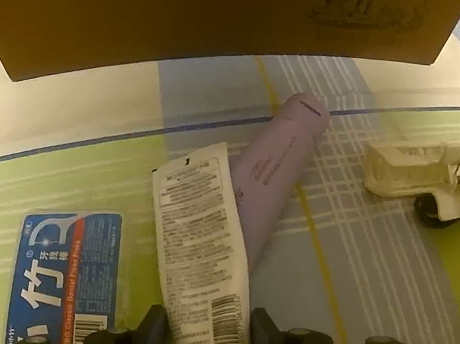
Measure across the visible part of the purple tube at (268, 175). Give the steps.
True span ≈ 3.4 cm
Endpoints: (234, 158), (293, 188)
Span in pixels = √((293 − 234)² + (188 − 158)²) = 66 px
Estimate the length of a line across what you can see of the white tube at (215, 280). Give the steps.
True span ≈ 3.8 cm
Endpoints: (160, 285), (247, 278)
Span in pixels = √((247 − 160)² + (285 − 278)²) = 87 px
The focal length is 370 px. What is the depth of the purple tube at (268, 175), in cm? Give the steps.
Depth = focal length × true span / span in pixels = 370 × 3.4 / 66 = 19.1 cm
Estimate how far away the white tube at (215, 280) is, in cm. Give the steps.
Depth = focal length × true span / span in pixels = 370 × 3.8 / 87 = 16.2 cm
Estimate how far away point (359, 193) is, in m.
0.204
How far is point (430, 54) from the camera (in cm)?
24.5
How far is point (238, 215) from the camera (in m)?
0.159
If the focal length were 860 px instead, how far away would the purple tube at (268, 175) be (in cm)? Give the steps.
Depth = focal length × true span / span in pixels = 860 × 3.4 / 66 = 44.3 cm
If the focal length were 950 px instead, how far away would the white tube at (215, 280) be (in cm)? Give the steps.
Depth = focal length × true span / span in pixels = 950 × 3.8 / 87 = 41.5 cm
